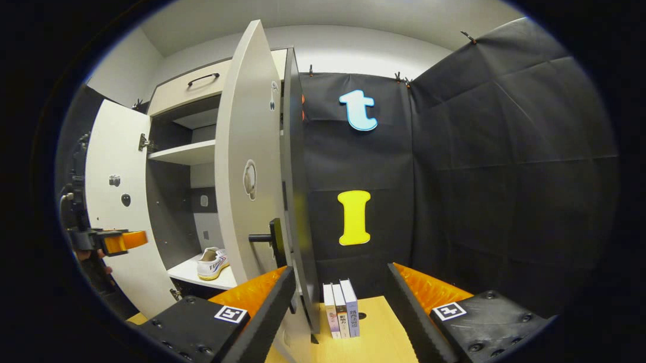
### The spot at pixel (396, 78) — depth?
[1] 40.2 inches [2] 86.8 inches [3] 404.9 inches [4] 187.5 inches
1

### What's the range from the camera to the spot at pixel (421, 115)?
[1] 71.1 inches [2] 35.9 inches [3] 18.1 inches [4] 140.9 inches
2

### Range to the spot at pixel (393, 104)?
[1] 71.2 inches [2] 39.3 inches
2

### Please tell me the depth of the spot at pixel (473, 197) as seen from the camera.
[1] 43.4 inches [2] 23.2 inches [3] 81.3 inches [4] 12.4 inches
2

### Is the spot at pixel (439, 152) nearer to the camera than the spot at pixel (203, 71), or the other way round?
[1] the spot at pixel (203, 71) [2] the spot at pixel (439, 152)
1

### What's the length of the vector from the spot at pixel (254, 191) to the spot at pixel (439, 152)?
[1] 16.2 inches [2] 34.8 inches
2

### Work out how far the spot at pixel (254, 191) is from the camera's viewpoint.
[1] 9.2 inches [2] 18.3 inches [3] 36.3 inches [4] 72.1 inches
1

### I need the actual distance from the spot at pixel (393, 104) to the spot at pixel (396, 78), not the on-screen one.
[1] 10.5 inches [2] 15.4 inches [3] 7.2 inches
1

